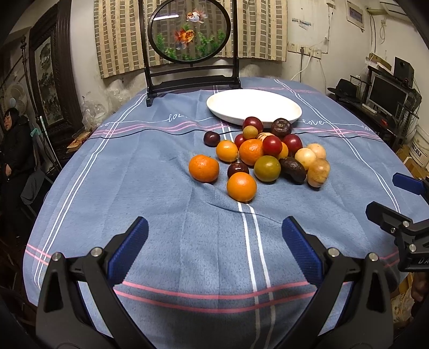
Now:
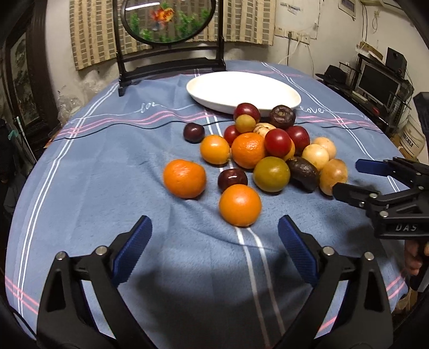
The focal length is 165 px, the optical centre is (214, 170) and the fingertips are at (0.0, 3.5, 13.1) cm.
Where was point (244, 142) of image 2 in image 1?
[247, 145]
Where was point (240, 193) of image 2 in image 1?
[241, 176]
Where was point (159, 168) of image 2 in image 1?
[185, 162]
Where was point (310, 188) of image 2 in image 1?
[298, 181]
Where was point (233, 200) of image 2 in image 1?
[235, 181]
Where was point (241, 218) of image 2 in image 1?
[241, 194]
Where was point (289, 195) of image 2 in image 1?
[281, 185]
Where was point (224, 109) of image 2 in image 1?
[236, 122]
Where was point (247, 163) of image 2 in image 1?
[249, 160]
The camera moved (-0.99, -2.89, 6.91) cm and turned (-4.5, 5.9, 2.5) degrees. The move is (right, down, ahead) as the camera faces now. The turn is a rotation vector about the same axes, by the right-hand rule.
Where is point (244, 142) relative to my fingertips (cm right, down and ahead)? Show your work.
In image 1: (247, 145)
Lens distortion: small
Without the rotation = (247, 145) rotated by (4.5, -5.9, -2.5) degrees = (229, 131)
Disparity in x = 229 - 244 = -15 px
Pixels from centre = 229 - 214 = 15 px
Depth = (focal length · move right - pixels from centre · move ahead) / disparity = (165 · (-0.99) - 15 · 6.91) / (-15) = (-163.35 - 103.65) / (-15) = -267 / (-15) = 17.8 cm
Right of the camera = (x - centre x) · depth / focal length = (244 - 214) · 17.8 / 165 = 3.2 cm
Down from the camera = (y - centre y) · depth / focal length = (142 - 170) · 17.8 / 165 = -3.0 cm
From the fingertips = (right, down, depth) - fingertips = (3.2, -3.0, 17.8) - (0.0, 3.5, 13.1) = (3.2, -6.5, 4.7) cm
Would closing now pinch that exact spot? no
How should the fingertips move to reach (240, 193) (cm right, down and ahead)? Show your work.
In image 1: (241, 176)
Lens distortion: small
Without the rotation = (241, 176) rotated by (4.5, -5.9, -2.5) degrees = (224, 162)
Disparity in y = 162 - 193 = -31 px
Pixels from centre = 162 - 170 = -8 px
Depth = (focal length · move down - pixels from centre · move ahead) / disparity = (165 · (-2.89) - (-8) · 6.91) / (-31) = (-476.85 - (-55.28)) / (-31) = -421.57 / (-31) = 13.6 cm
Right of the camera = (x - centre x) · depth / focal length = (240 - 214) · 13.6 / 165 = 2.1 cm
Down from the camera = (y - centre y) · depth / focal length = (193 - 170) · 13.6 / 165 = 1.9 cm
From the fingertips = (right, down, depth) - fingertips = (2.1, 1.9, 13.6) - (0.0, 3.5, 13.1) = (2.1, -1.6, 0.5) cm
Would closing now pinch that exact spot? maybe
